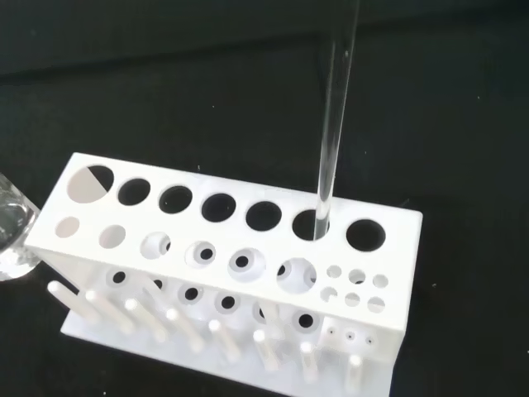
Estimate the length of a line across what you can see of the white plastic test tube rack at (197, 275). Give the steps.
Actual size ≈ 22.3 cm
Opposite edges: (29, 247), (406, 312)
Size in pixels = √((406 - 29)² + (312 - 247)²) = 383 px
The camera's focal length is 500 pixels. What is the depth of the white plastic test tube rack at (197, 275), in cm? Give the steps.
Depth = focal length × actual size / size in pixels = 500 × 22.3 / 383 = 29.1 cm
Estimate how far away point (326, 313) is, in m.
0.261
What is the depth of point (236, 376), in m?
0.333
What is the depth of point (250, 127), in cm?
44.5
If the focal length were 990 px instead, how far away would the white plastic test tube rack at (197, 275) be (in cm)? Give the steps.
Depth = focal length × actual size / size in pixels = 990 × 22.3 / 383 = 57.6 cm
